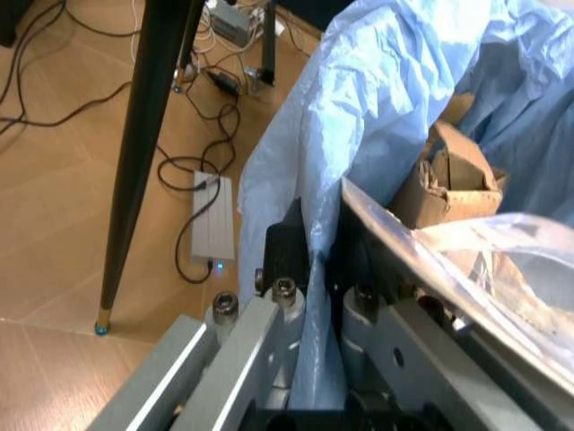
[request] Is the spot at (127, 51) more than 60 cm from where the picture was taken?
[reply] yes
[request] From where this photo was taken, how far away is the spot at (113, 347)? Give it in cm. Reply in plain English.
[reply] Along the camera's viewing axis, the spot at (113, 347) is 69.9 cm out.
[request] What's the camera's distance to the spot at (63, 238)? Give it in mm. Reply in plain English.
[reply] From the lens, the spot at (63, 238) is about 753 mm away.
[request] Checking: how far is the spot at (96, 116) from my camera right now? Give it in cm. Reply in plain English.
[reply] From where the picture was taken, the spot at (96, 116) is about 94.5 cm away.
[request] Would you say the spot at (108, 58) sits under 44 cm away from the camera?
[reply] no
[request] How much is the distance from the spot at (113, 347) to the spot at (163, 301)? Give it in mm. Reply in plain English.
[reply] Measured in 3D, the distance from the spot at (113, 347) to the spot at (163, 301) is 141 mm.
